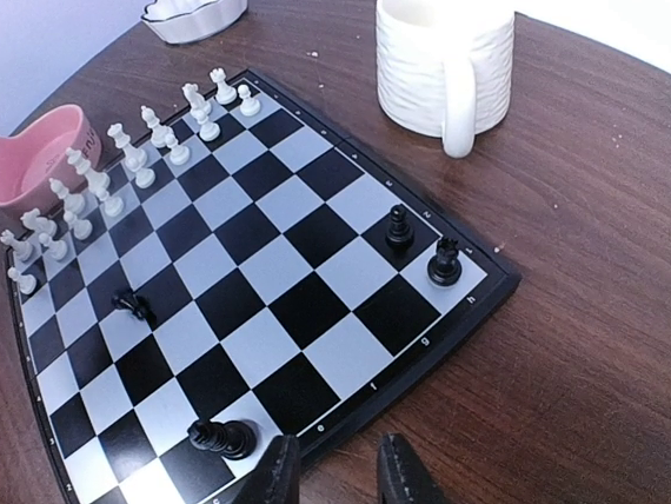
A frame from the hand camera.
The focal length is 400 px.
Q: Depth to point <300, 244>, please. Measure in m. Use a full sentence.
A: Seen from the camera, point <300, 244> lies at a depth of 0.222 m.
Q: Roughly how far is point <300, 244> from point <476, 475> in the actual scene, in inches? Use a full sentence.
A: The direct distance between point <300, 244> and point <476, 475> works out to 6.0 in.
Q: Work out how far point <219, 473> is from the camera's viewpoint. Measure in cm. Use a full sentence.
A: Along the camera's viewing axis, point <219, 473> is 16.5 cm out.
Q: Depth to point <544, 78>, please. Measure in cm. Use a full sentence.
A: Point <544, 78> lies at roughly 28.8 cm from the camera.
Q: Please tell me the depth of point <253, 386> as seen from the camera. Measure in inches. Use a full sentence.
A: In camera coordinates, point <253, 386> has a depth of 7.3 in.
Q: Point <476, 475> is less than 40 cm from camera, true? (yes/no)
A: yes
